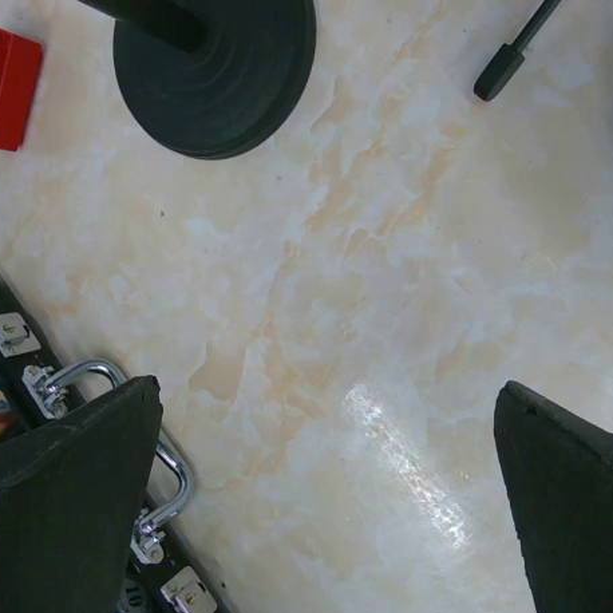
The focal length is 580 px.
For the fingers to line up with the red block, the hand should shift 174 millimetres to the left.
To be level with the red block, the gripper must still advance 233 millimetres.
